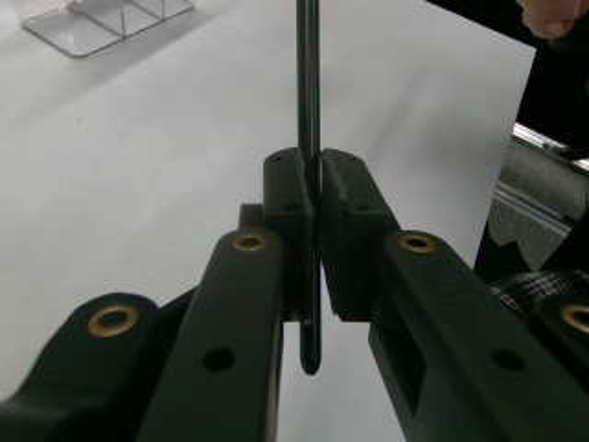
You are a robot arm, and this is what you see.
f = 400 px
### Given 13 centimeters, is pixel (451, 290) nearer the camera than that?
yep

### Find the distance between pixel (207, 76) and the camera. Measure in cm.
That's 29.1 centimeters.

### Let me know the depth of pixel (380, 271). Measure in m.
Approximately 0.081 meters.

